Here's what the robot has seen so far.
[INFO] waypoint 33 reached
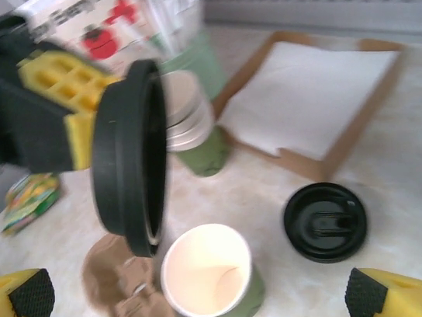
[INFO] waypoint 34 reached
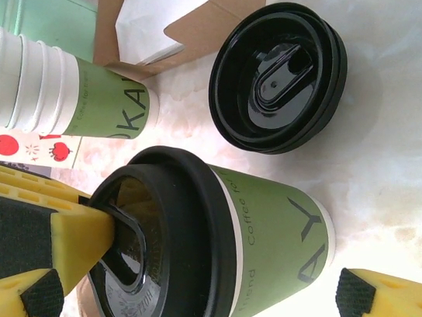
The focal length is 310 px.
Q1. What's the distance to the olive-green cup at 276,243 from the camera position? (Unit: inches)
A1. 5.1 inches

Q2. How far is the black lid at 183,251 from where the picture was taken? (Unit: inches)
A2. 3.9 inches

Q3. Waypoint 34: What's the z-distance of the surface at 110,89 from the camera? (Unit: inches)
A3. 11.8 inches

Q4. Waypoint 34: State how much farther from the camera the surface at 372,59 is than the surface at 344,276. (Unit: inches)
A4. 3.5 inches

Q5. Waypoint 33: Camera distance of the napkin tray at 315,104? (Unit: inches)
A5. 17.5 inches

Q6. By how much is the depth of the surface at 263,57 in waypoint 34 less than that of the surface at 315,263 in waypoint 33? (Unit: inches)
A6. 5.5 inches

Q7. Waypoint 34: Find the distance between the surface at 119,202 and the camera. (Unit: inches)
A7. 5.5 inches

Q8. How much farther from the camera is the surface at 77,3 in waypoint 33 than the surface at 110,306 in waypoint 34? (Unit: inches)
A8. 12.0 inches

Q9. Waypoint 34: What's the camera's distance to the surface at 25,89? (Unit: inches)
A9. 9.6 inches

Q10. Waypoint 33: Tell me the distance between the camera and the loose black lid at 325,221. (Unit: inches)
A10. 13.9 inches

